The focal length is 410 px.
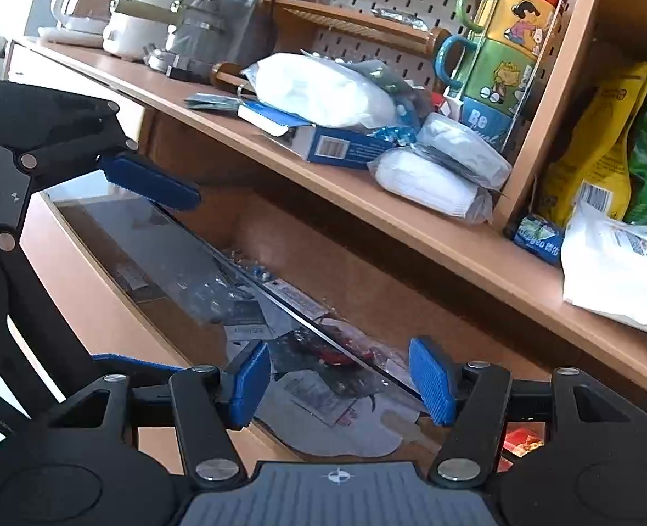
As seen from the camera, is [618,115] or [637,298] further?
[618,115]

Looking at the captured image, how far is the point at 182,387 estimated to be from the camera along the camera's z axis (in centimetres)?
8.5

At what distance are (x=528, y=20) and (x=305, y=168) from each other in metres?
0.32

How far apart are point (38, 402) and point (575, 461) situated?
0.13 metres

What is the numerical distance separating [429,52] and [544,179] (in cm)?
19.7

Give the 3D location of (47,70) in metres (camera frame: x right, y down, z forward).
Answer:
(-0.491, -0.335, 0.544)

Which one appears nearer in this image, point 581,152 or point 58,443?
point 58,443

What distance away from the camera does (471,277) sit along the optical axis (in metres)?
0.23

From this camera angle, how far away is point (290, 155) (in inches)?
11.96

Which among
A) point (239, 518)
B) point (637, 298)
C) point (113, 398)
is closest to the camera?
point (239, 518)

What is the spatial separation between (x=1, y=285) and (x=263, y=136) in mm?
262

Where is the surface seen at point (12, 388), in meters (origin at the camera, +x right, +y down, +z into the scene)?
(-0.088, 0.036, 0.088)

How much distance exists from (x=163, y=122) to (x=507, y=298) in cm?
38.8

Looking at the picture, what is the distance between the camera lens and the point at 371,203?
0.859 ft

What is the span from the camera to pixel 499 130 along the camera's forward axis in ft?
1.33

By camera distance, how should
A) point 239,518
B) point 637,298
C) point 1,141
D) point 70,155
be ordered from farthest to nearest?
1. point 637,298
2. point 70,155
3. point 1,141
4. point 239,518

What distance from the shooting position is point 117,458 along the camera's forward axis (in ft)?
0.18

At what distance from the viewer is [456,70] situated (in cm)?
41.7

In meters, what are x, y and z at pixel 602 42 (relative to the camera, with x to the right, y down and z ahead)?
(0.374, -0.297, 0.397)

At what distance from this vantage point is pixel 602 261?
0.21 m

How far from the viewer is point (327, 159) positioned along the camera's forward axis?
1.033 feet

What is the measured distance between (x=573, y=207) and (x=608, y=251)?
15.0 cm

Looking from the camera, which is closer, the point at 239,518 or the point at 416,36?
the point at 239,518
